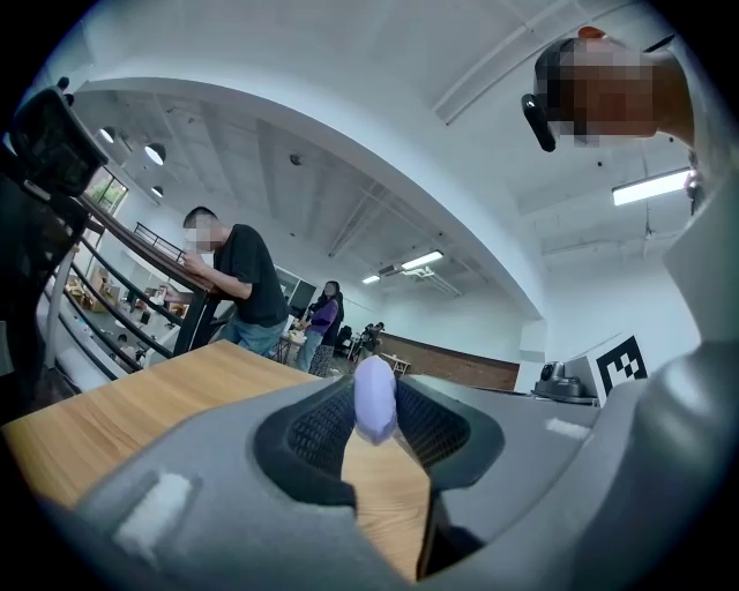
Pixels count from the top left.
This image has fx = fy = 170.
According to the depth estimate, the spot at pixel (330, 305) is 2.06 m from the camera.
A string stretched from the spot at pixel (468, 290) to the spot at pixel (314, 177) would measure 4.38 m.
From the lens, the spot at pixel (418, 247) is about 4.07 m away.
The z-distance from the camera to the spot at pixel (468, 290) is 3.96 m.
